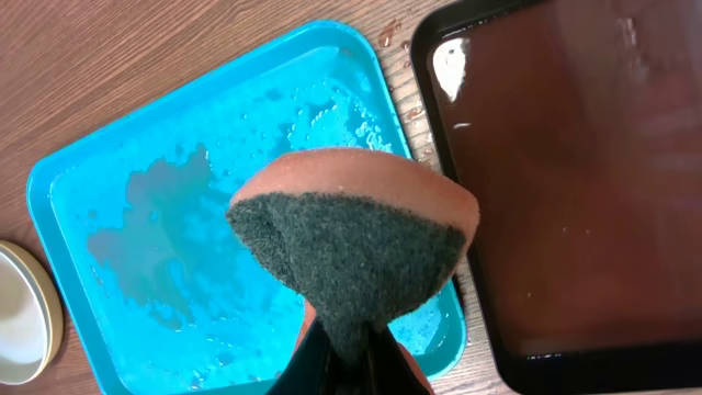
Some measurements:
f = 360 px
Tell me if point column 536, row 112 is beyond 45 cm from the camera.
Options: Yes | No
No

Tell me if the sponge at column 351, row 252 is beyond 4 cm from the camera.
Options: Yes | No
Yes

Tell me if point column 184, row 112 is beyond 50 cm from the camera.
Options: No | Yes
No

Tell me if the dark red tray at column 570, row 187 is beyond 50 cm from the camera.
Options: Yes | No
No

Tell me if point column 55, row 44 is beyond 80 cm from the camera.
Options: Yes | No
No

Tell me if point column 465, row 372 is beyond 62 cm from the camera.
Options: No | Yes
No

